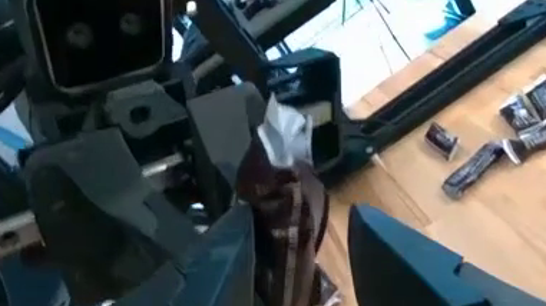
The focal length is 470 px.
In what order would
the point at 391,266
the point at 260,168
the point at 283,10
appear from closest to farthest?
the point at 391,266
the point at 260,168
the point at 283,10

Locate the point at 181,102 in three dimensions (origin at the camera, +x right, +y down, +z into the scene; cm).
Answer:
(-3.7, -2.1, 18.7)

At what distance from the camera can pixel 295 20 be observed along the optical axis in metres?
1.07

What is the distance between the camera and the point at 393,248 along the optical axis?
0.266 feet

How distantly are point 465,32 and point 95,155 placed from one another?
2.527ft

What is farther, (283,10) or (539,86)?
(283,10)

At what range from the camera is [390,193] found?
0.60 meters

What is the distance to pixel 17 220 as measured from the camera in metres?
0.15

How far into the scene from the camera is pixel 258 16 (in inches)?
44.64

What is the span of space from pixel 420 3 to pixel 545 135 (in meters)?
3.03

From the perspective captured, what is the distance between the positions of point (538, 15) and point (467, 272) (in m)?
0.71

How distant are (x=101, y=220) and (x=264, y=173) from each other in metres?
0.06

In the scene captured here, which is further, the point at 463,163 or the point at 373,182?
the point at 373,182

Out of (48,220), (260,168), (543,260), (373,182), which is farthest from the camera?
(373,182)

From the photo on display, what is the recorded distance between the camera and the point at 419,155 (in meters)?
0.62

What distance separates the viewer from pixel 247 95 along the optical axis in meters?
0.17

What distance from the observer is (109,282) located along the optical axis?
0.15 m

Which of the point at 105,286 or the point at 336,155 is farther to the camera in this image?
the point at 336,155

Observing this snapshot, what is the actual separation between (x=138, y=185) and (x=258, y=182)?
0.170 feet

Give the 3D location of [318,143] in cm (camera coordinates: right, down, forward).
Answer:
(2.2, -0.5, 22.4)

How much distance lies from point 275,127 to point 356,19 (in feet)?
11.84

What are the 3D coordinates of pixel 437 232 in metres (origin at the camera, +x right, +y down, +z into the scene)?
(0.177, 0.085, 0.504)

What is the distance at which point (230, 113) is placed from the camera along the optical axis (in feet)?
0.54
